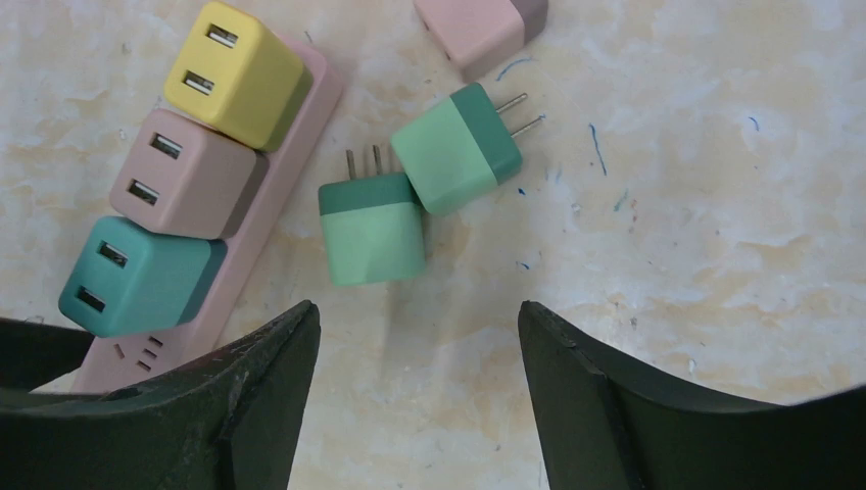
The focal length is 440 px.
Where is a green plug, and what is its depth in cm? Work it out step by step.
Position in the image: (455, 148)
Opposite edges: (443, 101), (497, 184)
Size in the image = √((497 − 443)² + (184 − 101)²) = 99 px
Actual size ≈ 4.1 cm
Distance = focal length × actual size ÷ size in the image = 440 × 4.1 ÷ 99 = 18.2 cm
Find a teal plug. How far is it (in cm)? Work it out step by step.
Position in the image: (139, 281)
Opposite edges: (83, 252), (199, 308)
Size in the image = √((199 − 83)² + (308 − 252)²) = 129 px
Actual size ≈ 4.8 cm
Distance = focal length × actual size ÷ size in the image = 440 × 4.8 ÷ 129 = 16.4 cm
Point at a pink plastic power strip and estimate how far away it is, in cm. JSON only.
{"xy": [128, 359], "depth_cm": 20.1}
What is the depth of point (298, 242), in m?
0.220
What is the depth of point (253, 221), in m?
0.198
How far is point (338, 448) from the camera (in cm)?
21.5
